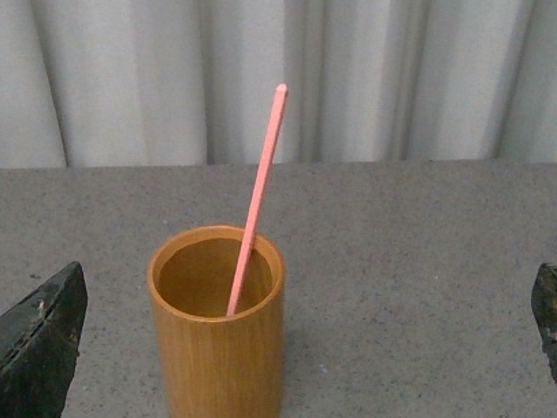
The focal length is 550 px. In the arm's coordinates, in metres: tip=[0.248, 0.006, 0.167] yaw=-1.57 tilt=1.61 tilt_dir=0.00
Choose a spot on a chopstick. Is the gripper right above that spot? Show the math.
Chopstick: pixel (262, 189)
Where the gripper would land: below the picture
Error right in the picture ≈ -0.007 m
Error up in the picture ≈ 0.212 m
Picture right, in the arm's axes = (cos(yaw), sin(yaw)) = (cos(-1.57), sin(-1.57)) = (0.001, -1.000)
Picture up, in the arm's axes = (-sin(yaw), cos(yaw)) = (1.000, 0.001)
Move = error right × picture right + error up × picture up = -0.007 × (0.001, -1.000) + 0.212 × (1.000, 0.001) = (0.212, 0.007) m
Target = tip + move = (0.248, 0.006) + (0.212, 0.007) = (0.460, 0.013) m
Length of the move = √(0.212² + 0.007²) = 0.212 m
Lined up (within 0.02 m)? 0.212 ≥ 0.02, so no
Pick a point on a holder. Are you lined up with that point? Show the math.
Holder: pixel (216, 340)
Where the gripper would land: below the picture
Error right in the picture ≈ -0.033 m
Error up in the picture ≈ 0.135 m
Picture right, in the arm's axes = (cos(yaw), sin(yaw)) = (cos(-1.57), sin(-1.57)) = (0.001, -1.000)
Picture up, in the arm's axes = (-sin(yaw), cos(yaw)) = (1.000, 0.001)
Move = error right × picture right + error up × picture up = -0.033 × (0.001, -1.000) + 0.135 × (1.000, 0.001) = (0.135, 0.033) m
Target = tip + move = (0.248, 0.006) + (0.135, 0.033) = (0.383, 0.039) m
Length of the move = √(0.135² + 0.033²) = 0.139 m
Lined up (within 0.02 m)? 0.139 ≥ 0.02, so no
